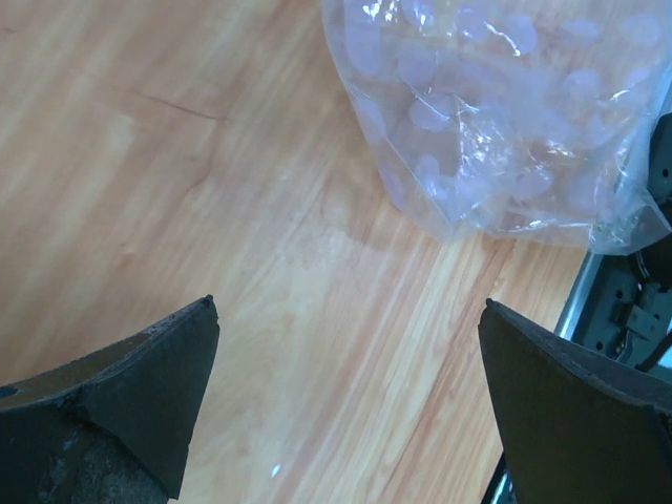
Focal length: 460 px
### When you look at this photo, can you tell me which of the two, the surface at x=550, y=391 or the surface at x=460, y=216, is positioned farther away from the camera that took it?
The surface at x=460, y=216.

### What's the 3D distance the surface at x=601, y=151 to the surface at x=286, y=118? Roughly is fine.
9 inches.

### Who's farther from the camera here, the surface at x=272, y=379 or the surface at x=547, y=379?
The surface at x=272, y=379.

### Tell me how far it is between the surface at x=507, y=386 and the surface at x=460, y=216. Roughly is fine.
7 inches.

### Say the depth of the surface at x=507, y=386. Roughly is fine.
5 inches.

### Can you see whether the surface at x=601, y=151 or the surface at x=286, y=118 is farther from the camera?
The surface at x=601, y=151.

